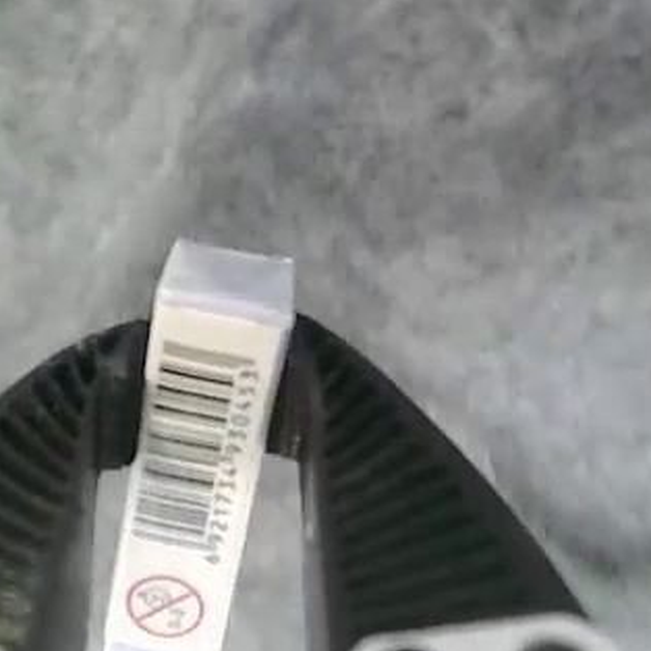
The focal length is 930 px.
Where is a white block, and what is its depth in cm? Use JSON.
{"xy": [208, 488], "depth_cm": 12.5}
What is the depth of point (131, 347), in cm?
12.3
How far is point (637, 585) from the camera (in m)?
0.17
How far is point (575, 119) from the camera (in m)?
0.14
